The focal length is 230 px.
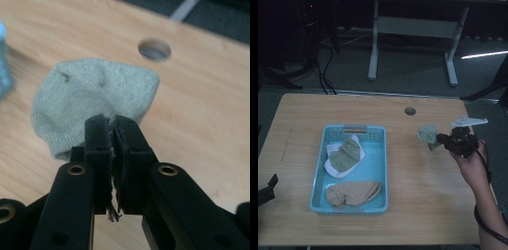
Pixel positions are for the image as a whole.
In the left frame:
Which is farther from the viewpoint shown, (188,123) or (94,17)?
(94,17)

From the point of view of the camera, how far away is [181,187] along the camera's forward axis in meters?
0.067

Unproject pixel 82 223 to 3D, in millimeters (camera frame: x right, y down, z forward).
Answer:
(-10, 22, 51)

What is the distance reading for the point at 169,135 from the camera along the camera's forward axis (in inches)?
10.98

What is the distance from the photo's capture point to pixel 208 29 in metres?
1.424

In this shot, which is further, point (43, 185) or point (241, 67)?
point (241, 67)

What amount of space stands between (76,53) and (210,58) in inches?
7.88

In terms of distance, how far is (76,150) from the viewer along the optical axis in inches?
3.62

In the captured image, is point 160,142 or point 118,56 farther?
point 118,56

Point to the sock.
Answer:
(95, 101)

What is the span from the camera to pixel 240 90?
0.336m

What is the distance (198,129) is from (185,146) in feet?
0.101

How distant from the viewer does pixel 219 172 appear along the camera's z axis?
26.5 centimetres

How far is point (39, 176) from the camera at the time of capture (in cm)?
22.7

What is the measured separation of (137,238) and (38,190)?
0.348ft

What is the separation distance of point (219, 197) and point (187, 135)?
0.073 metres

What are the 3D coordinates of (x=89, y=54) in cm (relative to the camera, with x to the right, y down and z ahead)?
(-5.4, -10.5, 33.2)

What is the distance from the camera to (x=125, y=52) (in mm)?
345
